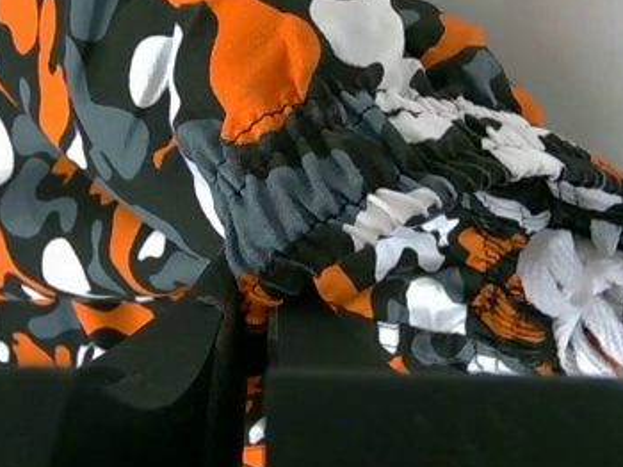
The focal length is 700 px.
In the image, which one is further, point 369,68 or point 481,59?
point 481,59

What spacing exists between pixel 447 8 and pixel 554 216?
92 mm

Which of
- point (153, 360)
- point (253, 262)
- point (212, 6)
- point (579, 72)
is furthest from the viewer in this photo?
point (579, 72)

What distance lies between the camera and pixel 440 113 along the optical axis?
137 millimetres

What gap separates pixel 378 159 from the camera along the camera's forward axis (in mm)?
123

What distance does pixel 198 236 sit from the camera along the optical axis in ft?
0.56

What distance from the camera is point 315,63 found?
0.431 feet

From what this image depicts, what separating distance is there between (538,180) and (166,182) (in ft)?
0.28

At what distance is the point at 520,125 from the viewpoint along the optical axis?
0.465ft

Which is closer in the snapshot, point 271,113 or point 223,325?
point 223,325

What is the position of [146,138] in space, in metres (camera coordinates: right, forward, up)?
(-0.040, 0.169, 0.023)

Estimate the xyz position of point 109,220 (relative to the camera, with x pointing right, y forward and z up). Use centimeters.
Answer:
(-8.2, 28.1, 0.6)

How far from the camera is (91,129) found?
18.3 cm

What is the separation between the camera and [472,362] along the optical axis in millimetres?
173

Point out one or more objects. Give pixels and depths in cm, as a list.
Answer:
- waistband (419, 163): 12.6 cm

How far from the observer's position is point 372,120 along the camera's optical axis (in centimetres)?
12.7

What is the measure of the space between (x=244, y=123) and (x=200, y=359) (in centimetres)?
5.7
